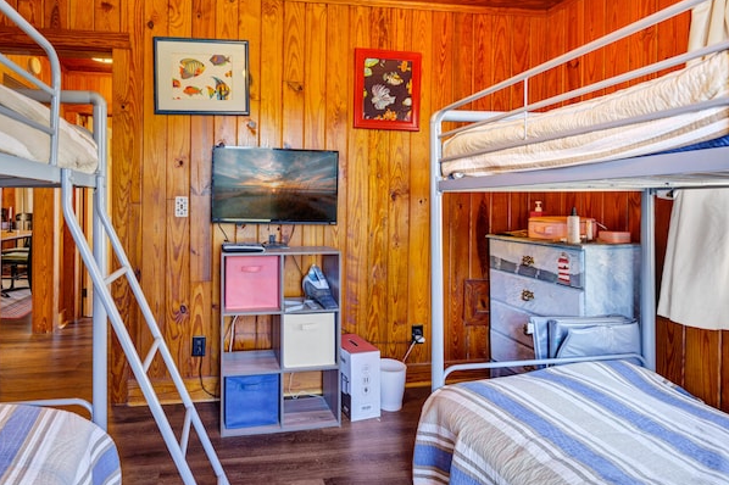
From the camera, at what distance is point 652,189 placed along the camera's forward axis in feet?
7.47

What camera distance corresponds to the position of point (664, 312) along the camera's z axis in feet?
7.77

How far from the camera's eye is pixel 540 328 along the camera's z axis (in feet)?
7.47

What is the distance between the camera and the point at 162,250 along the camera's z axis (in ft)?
9.82

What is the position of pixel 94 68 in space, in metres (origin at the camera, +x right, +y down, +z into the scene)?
(-2.46, -1.58, 4.84)

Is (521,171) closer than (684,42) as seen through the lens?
Yes

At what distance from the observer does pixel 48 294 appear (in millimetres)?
4551

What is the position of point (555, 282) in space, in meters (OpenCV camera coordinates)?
(0.93, 0.19, 2.61)

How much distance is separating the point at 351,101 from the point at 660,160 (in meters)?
2.23

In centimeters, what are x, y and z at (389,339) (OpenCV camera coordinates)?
(15, 60, 330)

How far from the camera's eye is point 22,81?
4079 mm

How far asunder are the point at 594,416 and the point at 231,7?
8.97 feet

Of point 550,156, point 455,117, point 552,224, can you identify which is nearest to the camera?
point 550,156

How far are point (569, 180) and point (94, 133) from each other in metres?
1.46

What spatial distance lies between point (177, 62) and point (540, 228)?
218 centimetres

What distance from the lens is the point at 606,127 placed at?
4.21ft

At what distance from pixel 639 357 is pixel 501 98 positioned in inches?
73.5

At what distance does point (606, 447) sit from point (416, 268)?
2013 mm

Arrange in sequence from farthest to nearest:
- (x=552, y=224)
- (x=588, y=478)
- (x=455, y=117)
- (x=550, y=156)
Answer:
1. (x=552, y=224)
2. (x=455, y=117)
3. (x=550, y=156)
4. (x=588, y=478)

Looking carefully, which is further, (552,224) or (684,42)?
(552,224)

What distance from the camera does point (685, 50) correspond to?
7.71ft

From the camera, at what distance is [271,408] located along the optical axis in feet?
8.86

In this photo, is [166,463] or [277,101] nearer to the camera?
[166,463]
